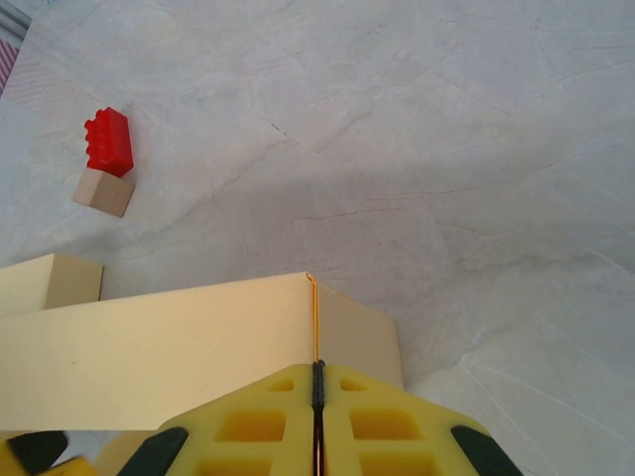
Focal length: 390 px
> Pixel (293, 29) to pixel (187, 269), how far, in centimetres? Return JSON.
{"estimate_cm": 19.1}
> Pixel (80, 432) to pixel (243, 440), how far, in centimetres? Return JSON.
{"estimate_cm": 27.7}
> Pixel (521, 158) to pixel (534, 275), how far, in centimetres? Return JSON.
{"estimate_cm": 5.6}
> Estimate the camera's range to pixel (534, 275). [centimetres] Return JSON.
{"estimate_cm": 16.6}
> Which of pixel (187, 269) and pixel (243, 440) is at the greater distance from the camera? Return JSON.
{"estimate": "pixel (187, 269)"}
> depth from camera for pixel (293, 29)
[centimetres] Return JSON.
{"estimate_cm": 28.6}
